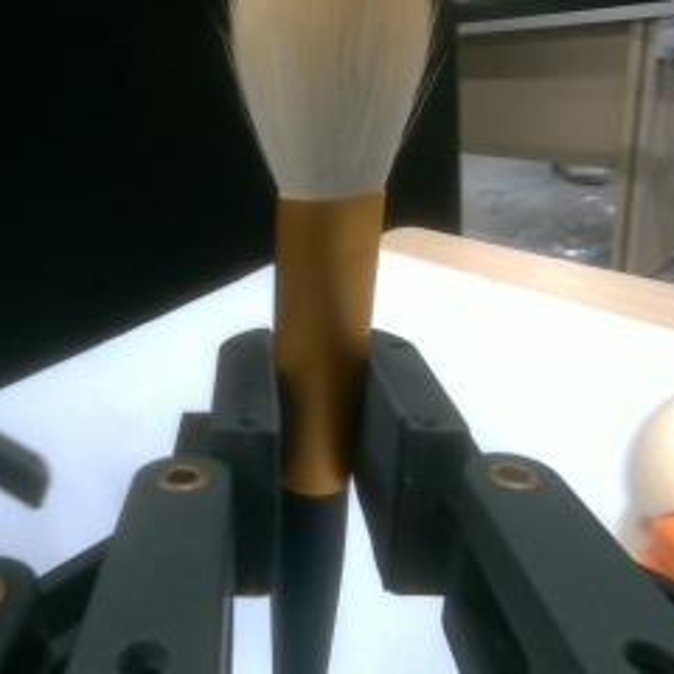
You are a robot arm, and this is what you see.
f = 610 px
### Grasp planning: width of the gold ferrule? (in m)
around 0.014 metres

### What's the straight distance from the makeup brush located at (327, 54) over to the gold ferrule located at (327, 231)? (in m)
around 0.022 metres

